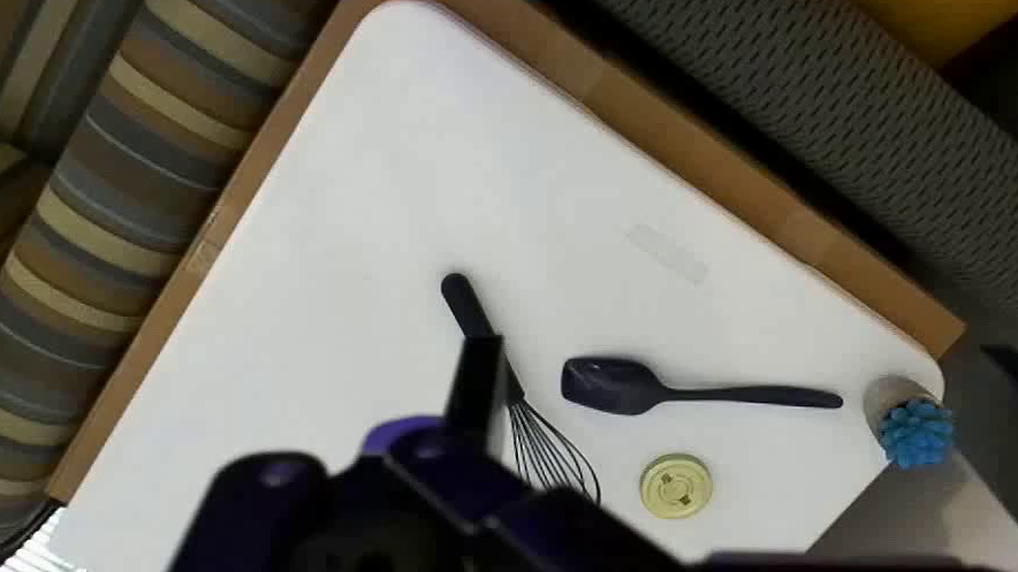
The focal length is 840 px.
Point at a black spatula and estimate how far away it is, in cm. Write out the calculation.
Pixel: (617, 384)
Endpoints: (560, 379), (797, 408)
Size in pixels = √((797 - 560)² + (408 - 379)²) = 239 px
Actual size ≈ 22.0 cm
Distance from the camera = focal length · actual size / size in pixels = 840 · 22.0 / 239 = 77.3 cm
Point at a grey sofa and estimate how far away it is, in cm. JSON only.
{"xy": [884, 108], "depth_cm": 73.9}
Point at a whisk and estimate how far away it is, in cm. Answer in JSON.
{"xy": [465, 304], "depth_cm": 69.5}
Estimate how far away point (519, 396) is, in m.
0.743
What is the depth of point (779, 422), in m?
0.776
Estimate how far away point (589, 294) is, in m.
0.715
